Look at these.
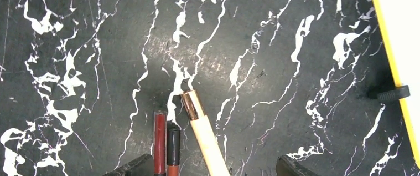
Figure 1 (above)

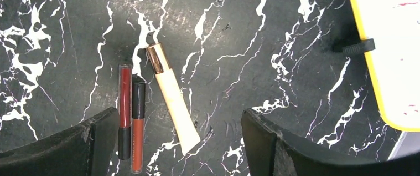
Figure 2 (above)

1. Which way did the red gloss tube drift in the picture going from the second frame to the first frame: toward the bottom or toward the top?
toward the bottom
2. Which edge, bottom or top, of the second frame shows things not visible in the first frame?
bottom
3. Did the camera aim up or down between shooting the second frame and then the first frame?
up
